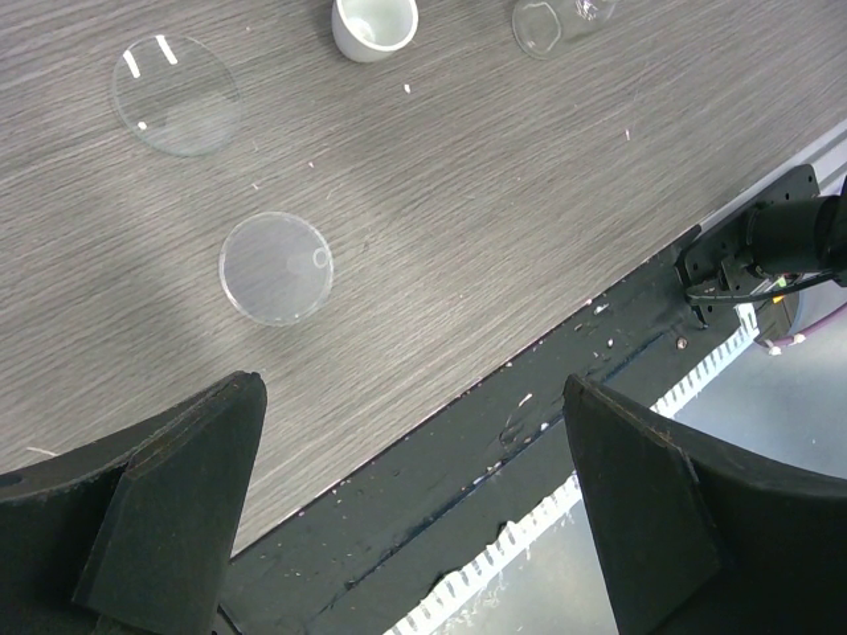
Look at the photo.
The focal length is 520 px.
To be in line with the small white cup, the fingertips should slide 2.5 cm left.
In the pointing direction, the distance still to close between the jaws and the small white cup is 23.8 cm.
